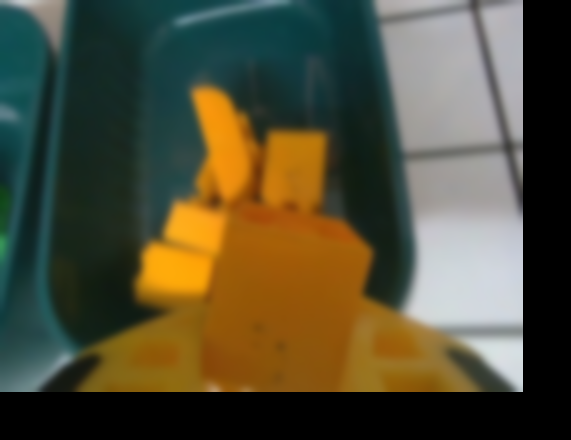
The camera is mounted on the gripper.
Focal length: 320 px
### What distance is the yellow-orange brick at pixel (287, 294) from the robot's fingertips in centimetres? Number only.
3.1

